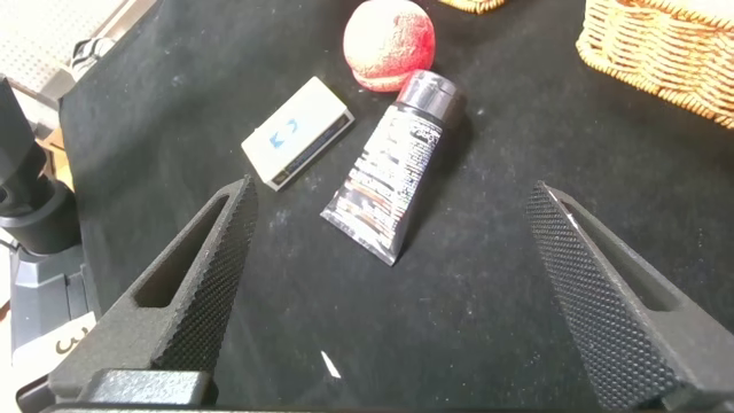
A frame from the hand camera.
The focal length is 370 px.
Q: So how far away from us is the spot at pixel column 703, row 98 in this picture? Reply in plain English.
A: The estimated depth of the spot at pixel column 703, row 98 from the camera is 8.0 inches.
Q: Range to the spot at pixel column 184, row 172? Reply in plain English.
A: From the viewpoint of this photo, the spot at pixel column 184, row 172 is 16.1 inches away.
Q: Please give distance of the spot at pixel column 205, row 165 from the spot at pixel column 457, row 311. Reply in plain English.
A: As the crow flies, the spot at pixel column 205, row 165 to the spot at pixel column 457, row 311 is 11.9 inches.
